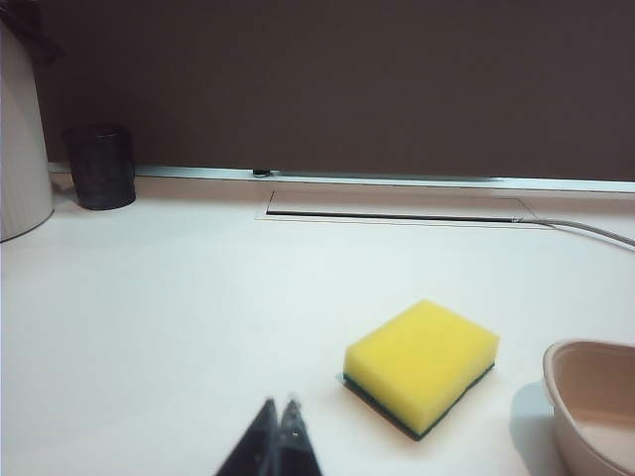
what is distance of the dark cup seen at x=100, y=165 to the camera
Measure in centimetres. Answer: Roughly 57.7cm.
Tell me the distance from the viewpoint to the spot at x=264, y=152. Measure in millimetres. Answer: I'd estimate 701mm.
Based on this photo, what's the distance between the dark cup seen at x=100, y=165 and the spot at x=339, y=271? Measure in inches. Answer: It's about 13.5in.
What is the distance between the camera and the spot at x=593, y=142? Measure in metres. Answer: The spot at x=593, y=142 sits about 0.680m away.
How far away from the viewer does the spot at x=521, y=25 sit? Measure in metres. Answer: Close to 0.607m.
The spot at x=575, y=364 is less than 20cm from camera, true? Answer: No.
